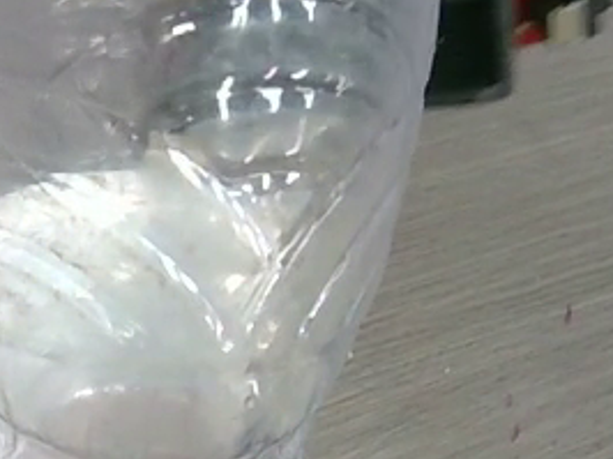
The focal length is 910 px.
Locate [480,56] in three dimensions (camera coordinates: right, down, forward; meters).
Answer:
(0.036, -0.036, 0.207)

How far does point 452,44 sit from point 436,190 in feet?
0.847

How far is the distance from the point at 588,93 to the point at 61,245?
1.570ft

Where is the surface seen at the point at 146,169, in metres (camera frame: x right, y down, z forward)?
(-0.018, -0.007, 0.102)

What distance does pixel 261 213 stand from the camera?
102 millimetres

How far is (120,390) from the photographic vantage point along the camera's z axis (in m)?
0.092

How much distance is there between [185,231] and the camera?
9.9cm

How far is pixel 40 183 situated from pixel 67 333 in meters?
0.018

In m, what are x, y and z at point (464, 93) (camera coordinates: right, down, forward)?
(0.034, -0.029, 0.214)

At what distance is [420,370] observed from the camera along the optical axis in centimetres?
41.9

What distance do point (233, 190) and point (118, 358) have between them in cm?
2.3

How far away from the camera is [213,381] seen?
3.72 inches

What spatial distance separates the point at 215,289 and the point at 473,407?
0.344 metres

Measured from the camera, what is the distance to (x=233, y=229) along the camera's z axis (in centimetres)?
10.1

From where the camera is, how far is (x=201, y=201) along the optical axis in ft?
0.331

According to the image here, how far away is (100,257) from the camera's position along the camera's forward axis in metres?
0.097

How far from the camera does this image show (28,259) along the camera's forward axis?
97mm
